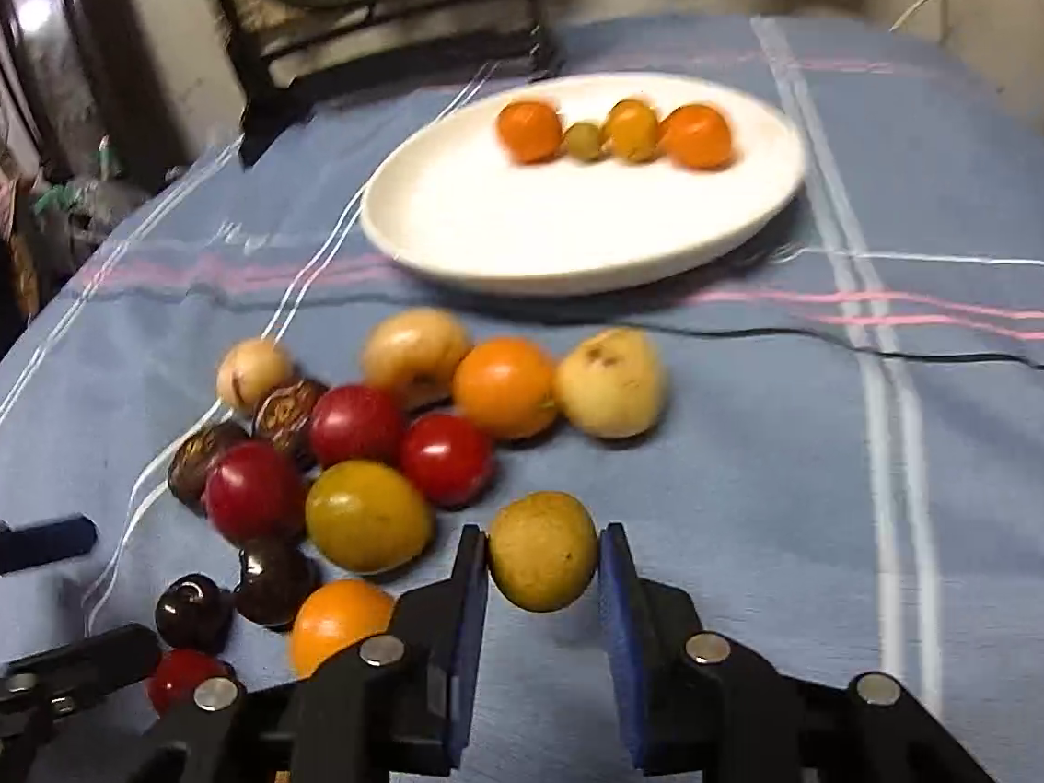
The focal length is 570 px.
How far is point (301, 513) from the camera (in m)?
0.197
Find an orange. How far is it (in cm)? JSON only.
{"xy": [505, 377], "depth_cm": 19.9}
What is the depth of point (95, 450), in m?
0.262
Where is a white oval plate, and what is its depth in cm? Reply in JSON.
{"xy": [454, 211], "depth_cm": 33.1}
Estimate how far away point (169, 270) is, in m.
0.385
